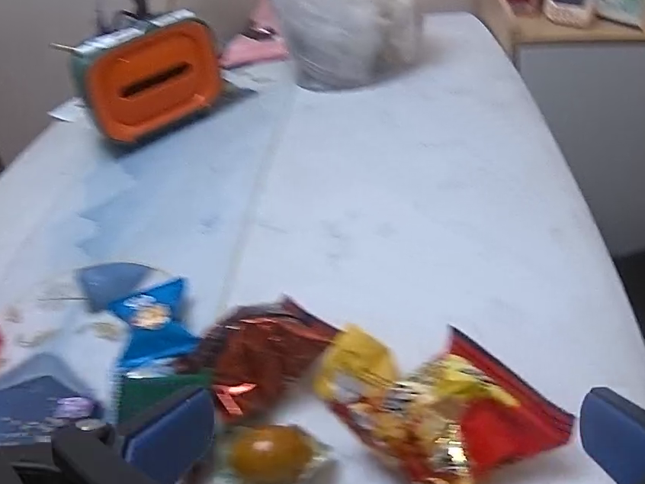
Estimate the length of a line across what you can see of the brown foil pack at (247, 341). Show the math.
True size ≈ 5.7 cm
Endpoints: (224, 317), (289, 383)
Size in the image = √((289 - 224)² + (383 - 317)²) = 93 px
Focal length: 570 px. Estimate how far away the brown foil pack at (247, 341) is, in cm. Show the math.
Distance = focal length · true size / size in the image = 570 · 5.7 / 93 = 34.9 cm
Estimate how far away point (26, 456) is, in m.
0.08
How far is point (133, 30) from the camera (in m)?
0.63
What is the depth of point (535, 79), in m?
0.81
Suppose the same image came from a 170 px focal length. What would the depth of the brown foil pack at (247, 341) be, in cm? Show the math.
Distance = focal length · true size / size in the image = 170 · 5.7 / 93 = 10.4 cm
